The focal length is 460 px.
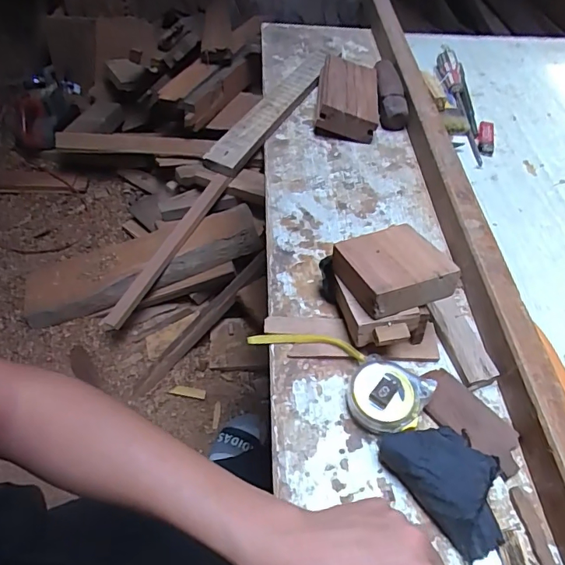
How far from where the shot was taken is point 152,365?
1.238 meters

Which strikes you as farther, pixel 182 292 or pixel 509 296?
pixel 182 292

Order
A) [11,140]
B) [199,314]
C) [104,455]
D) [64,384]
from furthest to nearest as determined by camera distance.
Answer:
[11,140]
[199,314]
[64,384]
[104,455]

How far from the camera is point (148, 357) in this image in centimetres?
126.9

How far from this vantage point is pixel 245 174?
4.692ft

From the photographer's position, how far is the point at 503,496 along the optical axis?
1.323ft

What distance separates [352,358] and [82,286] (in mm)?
1059

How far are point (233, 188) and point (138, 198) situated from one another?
0.438 meters

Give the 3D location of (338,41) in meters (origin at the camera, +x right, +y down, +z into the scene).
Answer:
(0.106, -0.461, 0.880)

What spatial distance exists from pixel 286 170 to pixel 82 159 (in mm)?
1230

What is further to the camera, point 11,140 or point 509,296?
point 11,140

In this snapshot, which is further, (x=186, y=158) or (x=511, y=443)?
(x=186, y=158)

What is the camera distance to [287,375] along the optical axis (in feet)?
1.512

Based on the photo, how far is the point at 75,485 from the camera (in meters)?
0.343

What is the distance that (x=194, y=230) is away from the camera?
1335 millimetres

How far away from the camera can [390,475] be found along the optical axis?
0.406m

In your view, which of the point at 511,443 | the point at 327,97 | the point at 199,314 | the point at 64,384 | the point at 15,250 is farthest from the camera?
the point at 15,250

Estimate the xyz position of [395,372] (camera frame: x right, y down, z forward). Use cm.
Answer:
(10.8, 8.5, 43.7)

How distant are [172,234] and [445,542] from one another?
1156 mm

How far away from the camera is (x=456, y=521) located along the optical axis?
1.215 ft

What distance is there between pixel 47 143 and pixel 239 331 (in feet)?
3.487

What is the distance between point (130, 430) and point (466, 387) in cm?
31.7

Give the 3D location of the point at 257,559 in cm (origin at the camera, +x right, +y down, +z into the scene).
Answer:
(-1.6, 18.5, 30.6)
